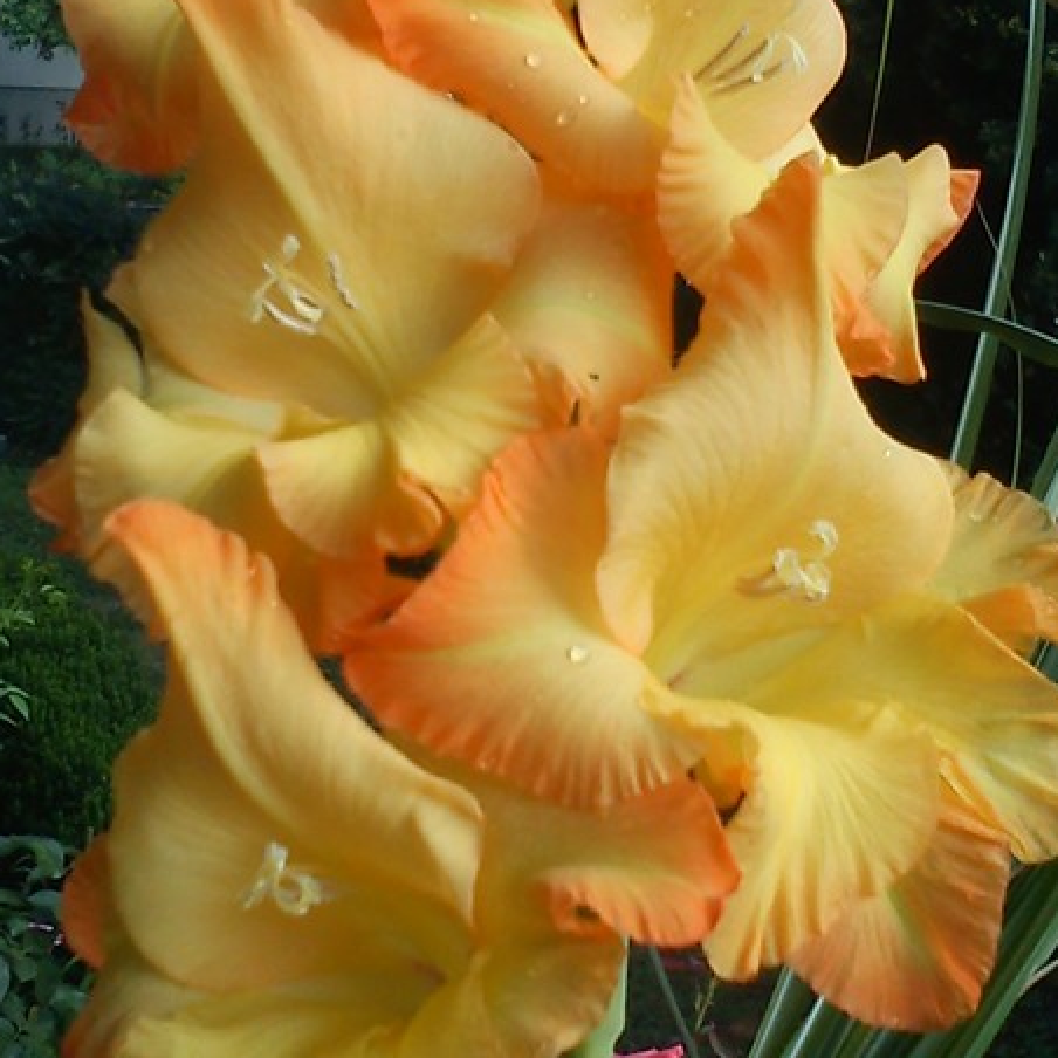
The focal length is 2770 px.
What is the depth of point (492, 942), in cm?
41.7
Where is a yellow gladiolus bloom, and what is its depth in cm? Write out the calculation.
Position in the image: (778, 644)
Endpoints: (525, 441), (1002, 876)
Apparent size = √((1002 - 525)² + (876 - 441)²) = 646 px
True size ≈ 10.2 cm
Depth = focal length · true size / apparent size = 2770 · 10.2 / 646 = 43.7 cm
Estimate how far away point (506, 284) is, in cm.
43.9
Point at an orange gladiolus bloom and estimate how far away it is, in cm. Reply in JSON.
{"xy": [338, 960], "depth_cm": 43.3}
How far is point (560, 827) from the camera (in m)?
0.414
